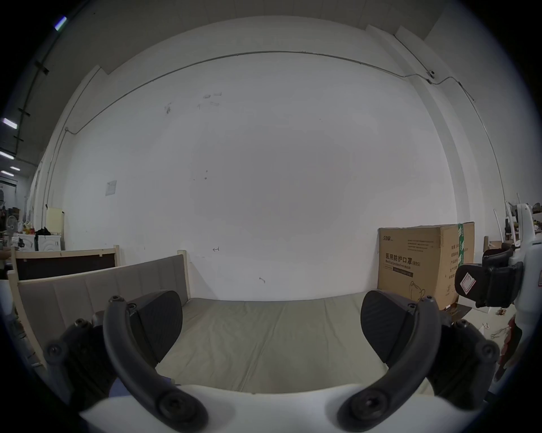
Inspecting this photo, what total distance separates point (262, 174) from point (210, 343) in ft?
3.594

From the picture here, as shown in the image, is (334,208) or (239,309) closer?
(239,309)

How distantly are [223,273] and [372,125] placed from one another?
71.44 inches

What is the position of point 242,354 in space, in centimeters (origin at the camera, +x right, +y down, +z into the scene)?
(-11.6, 56.1, 49.1)

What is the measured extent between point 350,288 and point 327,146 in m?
1.132

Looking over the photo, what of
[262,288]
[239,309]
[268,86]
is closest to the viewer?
[239,309]

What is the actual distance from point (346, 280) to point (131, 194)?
79.99 inches

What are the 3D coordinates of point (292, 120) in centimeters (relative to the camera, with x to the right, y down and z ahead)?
(18.2, -81.3, 117.8)

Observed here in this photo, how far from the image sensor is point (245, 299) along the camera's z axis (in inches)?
42.45

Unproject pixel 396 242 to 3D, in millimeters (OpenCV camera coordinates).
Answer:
(853, 174, 873)

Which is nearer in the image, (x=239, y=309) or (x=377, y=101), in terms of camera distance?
(x=239, y=309)

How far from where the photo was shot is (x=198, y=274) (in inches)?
43.36

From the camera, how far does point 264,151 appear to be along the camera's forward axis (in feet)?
3.819

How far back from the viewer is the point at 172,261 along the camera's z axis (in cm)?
91.7

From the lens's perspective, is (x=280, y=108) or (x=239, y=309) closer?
(x=239, y=309)

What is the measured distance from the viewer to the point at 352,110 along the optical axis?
116.4 cm

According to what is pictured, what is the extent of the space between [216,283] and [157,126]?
1627mm

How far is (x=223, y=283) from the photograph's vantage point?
1.093m

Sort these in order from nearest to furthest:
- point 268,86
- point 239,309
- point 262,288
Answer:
point 239,309 < point 262,288 < point 268,86

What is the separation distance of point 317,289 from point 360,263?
0.383 metres

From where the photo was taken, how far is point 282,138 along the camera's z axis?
116.8 centimetres

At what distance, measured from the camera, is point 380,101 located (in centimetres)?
115.5

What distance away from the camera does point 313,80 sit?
47.64 inches
